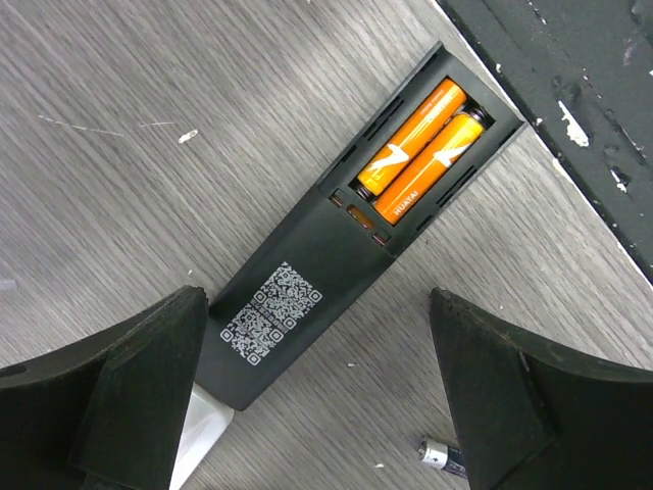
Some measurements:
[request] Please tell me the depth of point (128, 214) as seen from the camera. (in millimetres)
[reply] Approximately 163 millimetres.
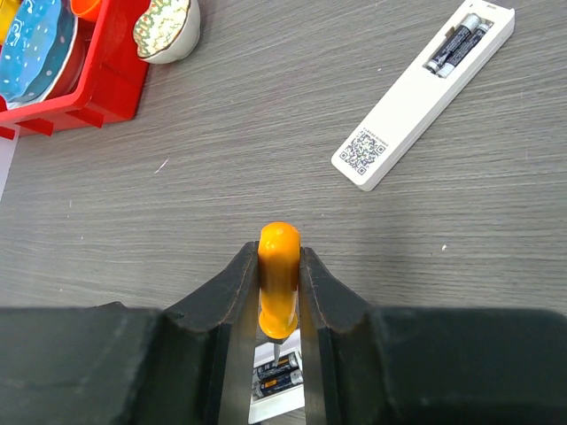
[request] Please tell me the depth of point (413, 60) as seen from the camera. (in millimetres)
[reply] Approximately 268 millimetres.
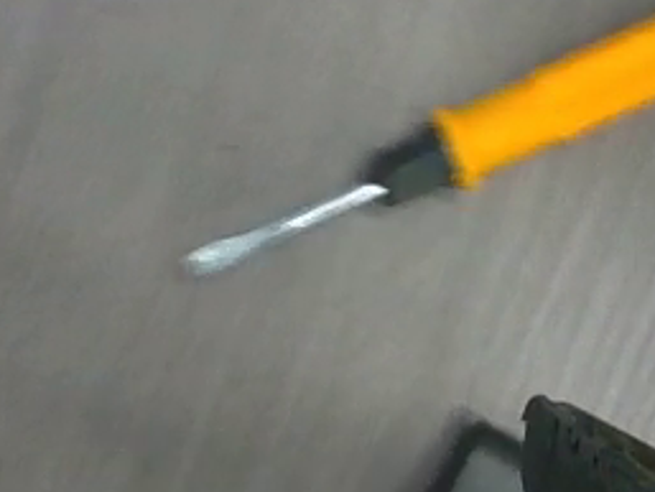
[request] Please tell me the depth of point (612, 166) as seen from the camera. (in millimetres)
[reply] Approximately 231 millimetres.
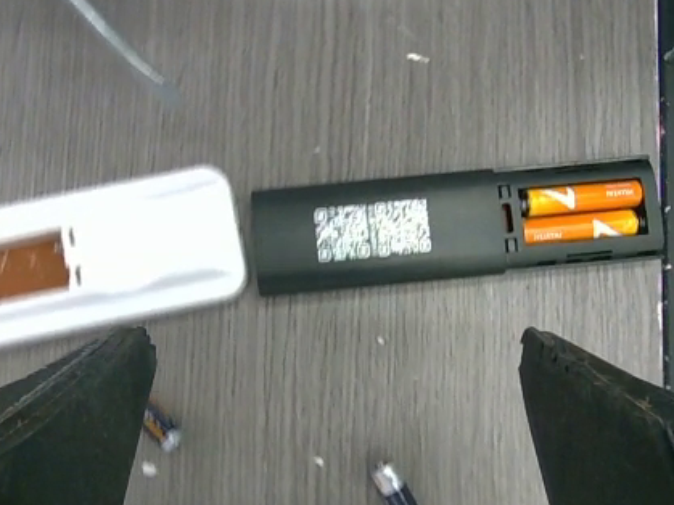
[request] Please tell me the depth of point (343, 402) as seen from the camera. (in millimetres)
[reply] Approximately 231 millimetres.
